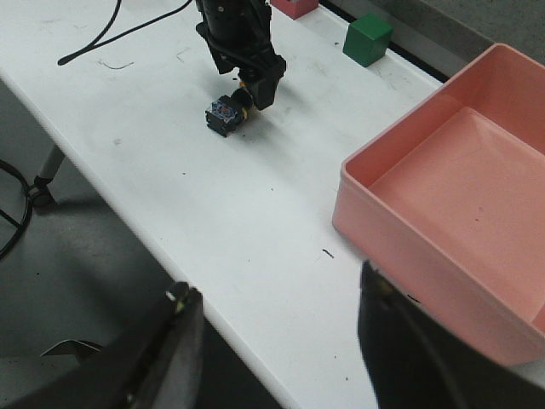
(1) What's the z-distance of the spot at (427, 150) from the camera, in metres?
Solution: approximately 0.547m
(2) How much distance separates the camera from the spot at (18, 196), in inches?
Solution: approximately 53.2in
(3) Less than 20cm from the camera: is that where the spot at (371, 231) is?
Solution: no
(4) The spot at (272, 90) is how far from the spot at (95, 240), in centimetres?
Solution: approximately 99.2cm
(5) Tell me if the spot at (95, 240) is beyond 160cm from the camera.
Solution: no
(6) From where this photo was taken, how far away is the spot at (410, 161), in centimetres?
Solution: approximately 53.3cm
